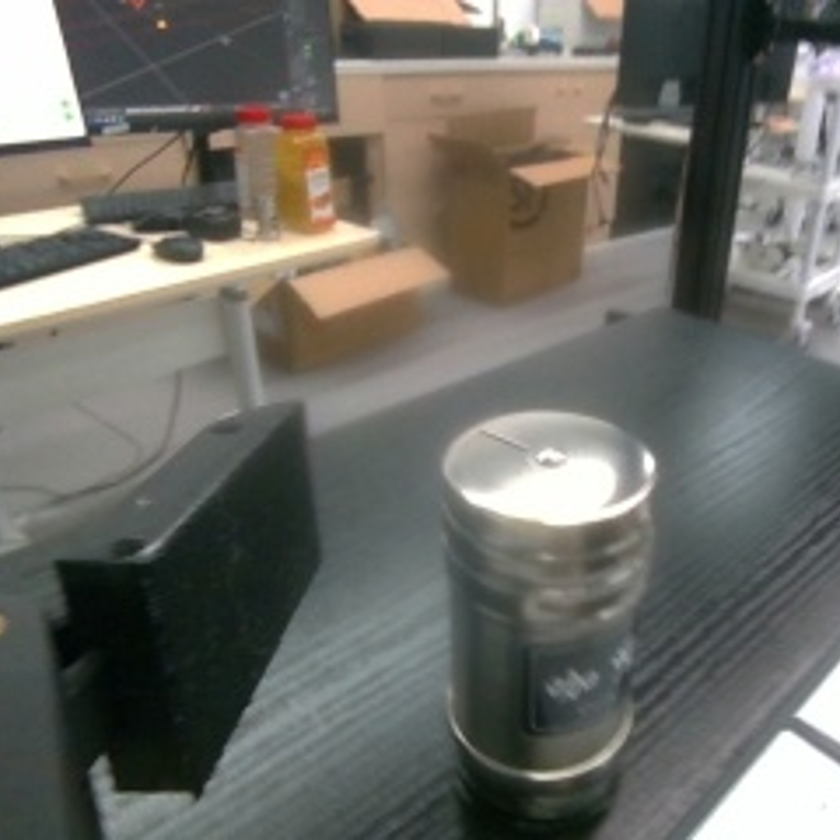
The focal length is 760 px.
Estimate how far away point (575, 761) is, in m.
0.155
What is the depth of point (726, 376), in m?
0.364
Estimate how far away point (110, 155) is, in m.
2.059
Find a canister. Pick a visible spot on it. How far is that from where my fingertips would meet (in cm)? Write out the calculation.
Where the fingertips would meet: pixel (598, 464), depth: about 11.2 cm
Canister: pixel (544, 614), depth: about 13.5 cm
Forward = object depth - fingertip depth = 13.5 - 11.2 = 2.3 cm
Right of the fingertips: about -0.7 cm
Down from the fingertips: about 2.8 cm
Distance = sqrt(forward^2 + right^2 + down^2) = sqrt(2.3^2 + (-0.7)^2 + 2.8^2) = 3.7 cm
